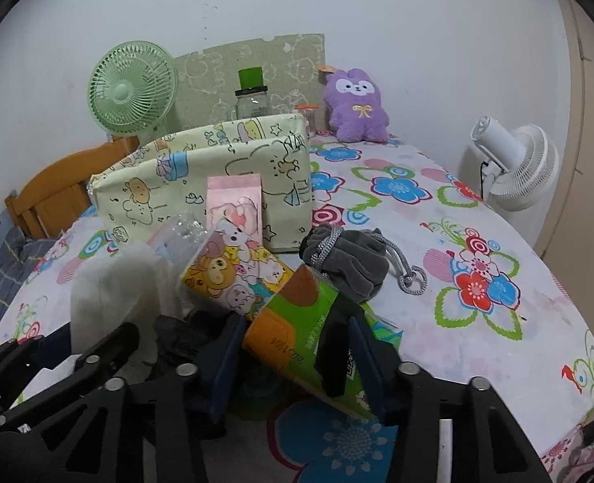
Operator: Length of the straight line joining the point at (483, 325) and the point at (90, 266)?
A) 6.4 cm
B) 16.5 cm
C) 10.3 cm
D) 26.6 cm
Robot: D)
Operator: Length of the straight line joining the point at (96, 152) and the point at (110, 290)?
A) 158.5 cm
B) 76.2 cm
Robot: B)
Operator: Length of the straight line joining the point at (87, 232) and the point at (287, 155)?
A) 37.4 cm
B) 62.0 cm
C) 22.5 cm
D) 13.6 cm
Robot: A)
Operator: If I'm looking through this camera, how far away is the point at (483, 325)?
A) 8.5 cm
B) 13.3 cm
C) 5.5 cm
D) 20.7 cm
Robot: B)
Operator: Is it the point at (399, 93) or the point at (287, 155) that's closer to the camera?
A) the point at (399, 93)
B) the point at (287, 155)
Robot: B)
